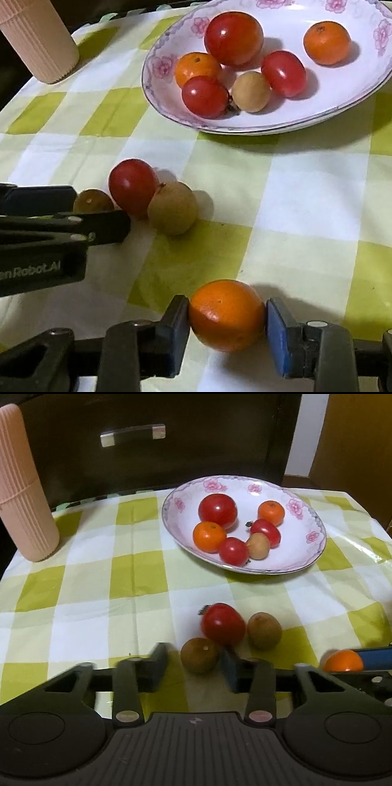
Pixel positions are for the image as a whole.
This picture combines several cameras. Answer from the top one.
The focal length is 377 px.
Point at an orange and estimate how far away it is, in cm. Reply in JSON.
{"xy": [226, 314], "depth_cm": 13.1}
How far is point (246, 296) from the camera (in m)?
0.135
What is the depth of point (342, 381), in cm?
6.9
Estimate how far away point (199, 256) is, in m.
0.202
